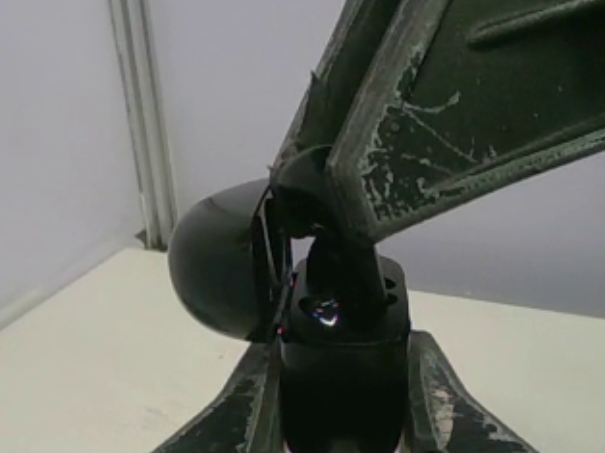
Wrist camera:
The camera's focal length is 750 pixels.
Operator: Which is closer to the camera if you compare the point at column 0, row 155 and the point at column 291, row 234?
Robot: point at column 291, row 234
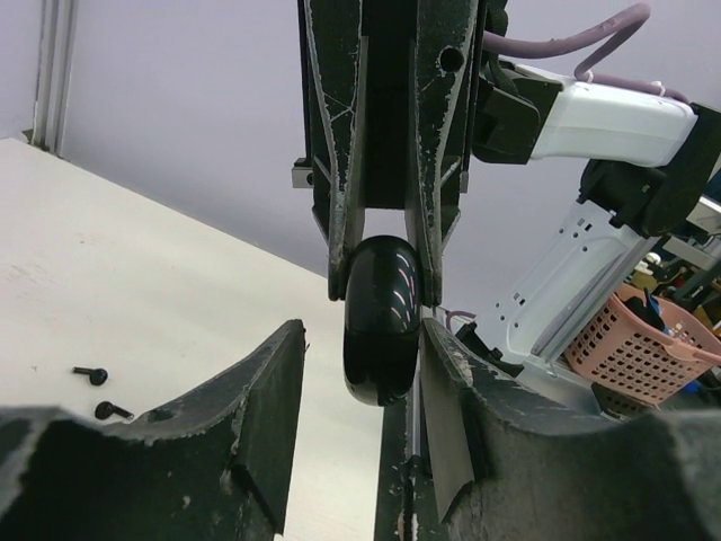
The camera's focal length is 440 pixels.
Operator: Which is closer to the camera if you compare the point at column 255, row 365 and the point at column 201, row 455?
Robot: point at column 201, row 455
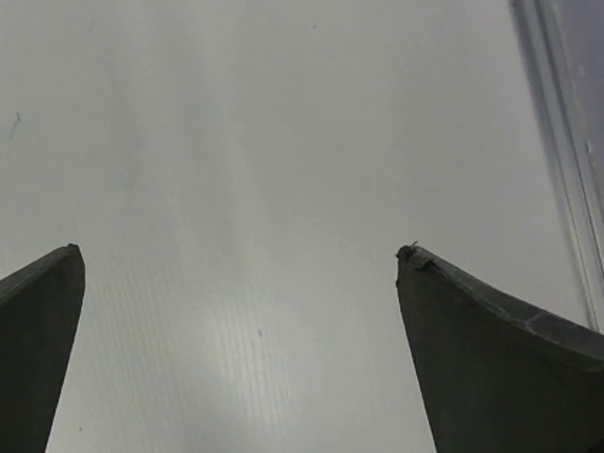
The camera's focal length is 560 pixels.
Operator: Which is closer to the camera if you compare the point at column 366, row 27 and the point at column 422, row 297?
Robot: point at column 422, row 297
